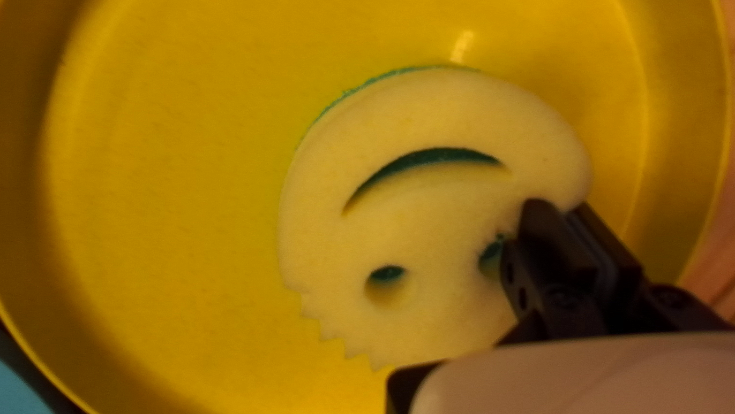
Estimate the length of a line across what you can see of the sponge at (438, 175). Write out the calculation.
True size ≈ 9.6 cm
Opposite edges: (344, 345), (494, 77)
Size in the image = √((494 − 344)² + (345 − 77)²) = 307 px
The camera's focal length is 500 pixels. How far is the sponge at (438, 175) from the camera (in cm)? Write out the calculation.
Depth = focal length × true size ÷ size in the image = 500 × 9.6 ÷ 307 = 15.6 cm
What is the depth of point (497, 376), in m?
0.073
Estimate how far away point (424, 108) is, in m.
0.135
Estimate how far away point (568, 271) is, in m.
0.119
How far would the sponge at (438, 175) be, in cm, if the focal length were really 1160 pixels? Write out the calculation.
Depth = focal length × true size ÷ size in the image = 1160 × 9.6 ÷ 307 = 36.3 cm
